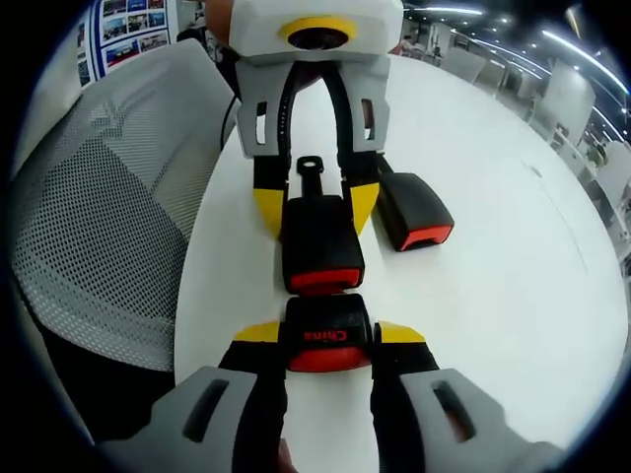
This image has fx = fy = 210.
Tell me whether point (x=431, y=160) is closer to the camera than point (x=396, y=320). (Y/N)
N
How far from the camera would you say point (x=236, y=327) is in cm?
12.7 cm
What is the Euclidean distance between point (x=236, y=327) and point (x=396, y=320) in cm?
11.2 cm
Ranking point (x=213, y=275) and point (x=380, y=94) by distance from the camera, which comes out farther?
point (x=213, y=275)
